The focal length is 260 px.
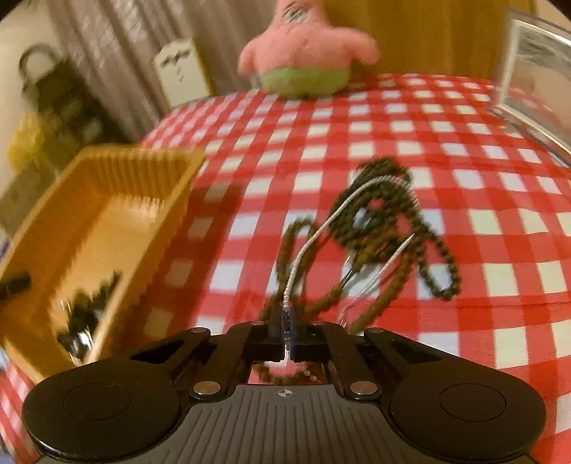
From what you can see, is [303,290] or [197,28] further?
[197,28]

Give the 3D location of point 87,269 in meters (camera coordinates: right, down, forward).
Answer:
(-0.227, 0.026, 0.246)

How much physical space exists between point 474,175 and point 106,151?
1.368 feet

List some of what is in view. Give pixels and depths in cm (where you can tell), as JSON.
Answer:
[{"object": "tray", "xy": [168, 211], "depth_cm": 20.6}, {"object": "thin silver chain", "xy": [313, 239]}]

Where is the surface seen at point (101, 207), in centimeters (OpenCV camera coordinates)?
(-25.0, -5.4, 30.1)

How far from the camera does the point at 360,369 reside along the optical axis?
0.208 ft

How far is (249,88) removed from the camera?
1282 mm

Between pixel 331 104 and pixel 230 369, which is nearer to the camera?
pixel 230 369

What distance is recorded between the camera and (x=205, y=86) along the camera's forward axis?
121.5cm

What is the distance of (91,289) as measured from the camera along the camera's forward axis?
0.231m

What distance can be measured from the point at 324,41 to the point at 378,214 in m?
0.291

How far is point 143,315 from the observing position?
0.213 m

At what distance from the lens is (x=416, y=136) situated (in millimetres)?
263

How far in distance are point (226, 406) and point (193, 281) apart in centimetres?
18.4

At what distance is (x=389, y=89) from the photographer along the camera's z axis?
35.6 cm

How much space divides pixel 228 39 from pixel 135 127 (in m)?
1.070

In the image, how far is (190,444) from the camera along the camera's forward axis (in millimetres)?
37

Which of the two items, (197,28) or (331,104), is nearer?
(331,104)
